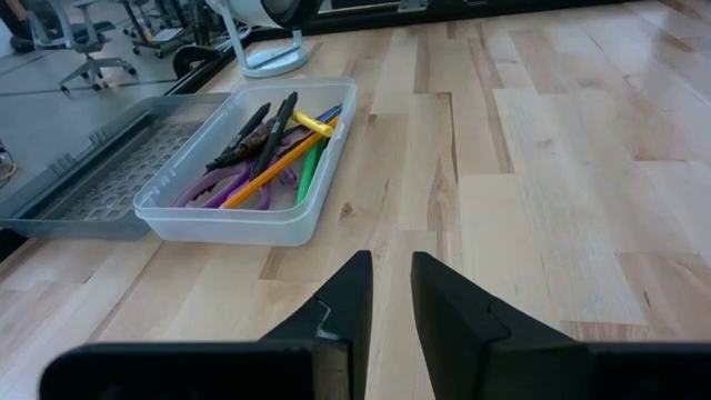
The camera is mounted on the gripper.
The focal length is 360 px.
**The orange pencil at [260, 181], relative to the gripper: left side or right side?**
left

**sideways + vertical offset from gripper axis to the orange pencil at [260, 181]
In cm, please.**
9.0 centimetres left and 2.8 centimetres down

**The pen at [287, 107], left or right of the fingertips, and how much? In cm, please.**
8.0 centimetres left

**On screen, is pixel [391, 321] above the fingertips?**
no

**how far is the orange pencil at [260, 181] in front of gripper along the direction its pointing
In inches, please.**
approx. 7.2 inches

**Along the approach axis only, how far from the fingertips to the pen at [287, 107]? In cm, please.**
approx. 26.3 centimetres

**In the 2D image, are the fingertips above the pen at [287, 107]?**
no

